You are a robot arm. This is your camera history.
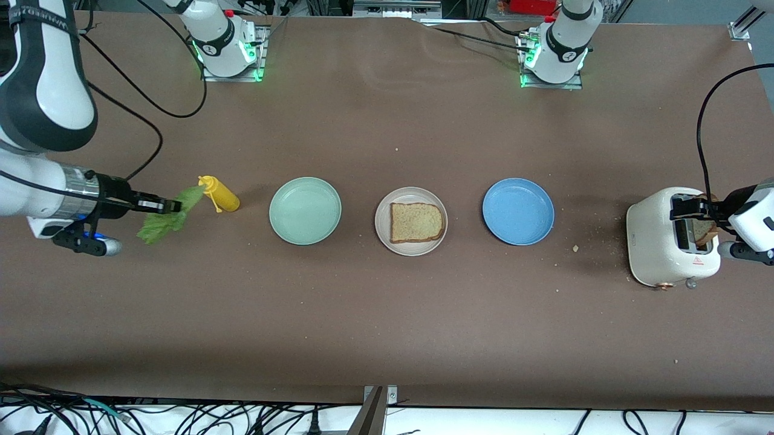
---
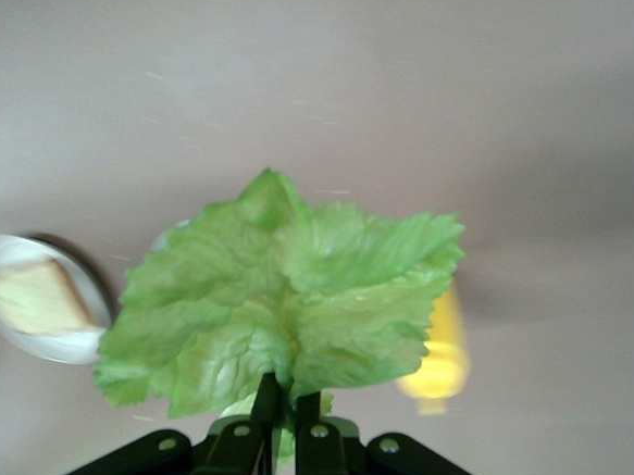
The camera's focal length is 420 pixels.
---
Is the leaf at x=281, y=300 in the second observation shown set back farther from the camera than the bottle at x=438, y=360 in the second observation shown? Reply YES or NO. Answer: NO
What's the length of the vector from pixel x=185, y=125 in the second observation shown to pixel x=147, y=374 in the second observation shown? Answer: The distance from pixel x=185, y=125 in the second observation shown to pixel x=147, y=374 in the second observation shown is 346 mm.
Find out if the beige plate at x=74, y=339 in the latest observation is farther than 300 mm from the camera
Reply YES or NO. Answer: YES
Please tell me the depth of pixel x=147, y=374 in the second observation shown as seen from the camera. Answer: From the lens, pixel x=147, y=374 in the second observation shown is about 152 mm away.
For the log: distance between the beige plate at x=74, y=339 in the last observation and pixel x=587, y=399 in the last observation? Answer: The distance separating the beige plate at x=74, y=339 in the last observation and pixel x=587, y=399 in the last observation is roughly 667 mm.
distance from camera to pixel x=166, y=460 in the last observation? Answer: The distance from the camera to pixel x=166, y=460 in the last observation comes out to 103 mm.
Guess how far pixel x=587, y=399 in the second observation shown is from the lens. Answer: From the lens, pixel x=587, y=399 in the second observation shown is about 448 mm away.
